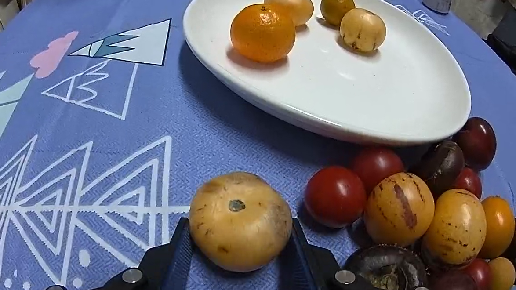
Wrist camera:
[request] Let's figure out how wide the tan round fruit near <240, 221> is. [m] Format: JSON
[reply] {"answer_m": 0.042}
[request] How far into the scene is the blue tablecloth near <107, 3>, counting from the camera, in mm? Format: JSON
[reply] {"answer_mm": 299}
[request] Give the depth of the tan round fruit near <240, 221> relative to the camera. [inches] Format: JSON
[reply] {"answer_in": 3.9}
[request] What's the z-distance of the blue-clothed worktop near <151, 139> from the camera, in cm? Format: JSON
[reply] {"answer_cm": 16.1}
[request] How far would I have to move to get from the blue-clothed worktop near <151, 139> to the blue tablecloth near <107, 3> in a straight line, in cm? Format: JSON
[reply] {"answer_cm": 27.7}
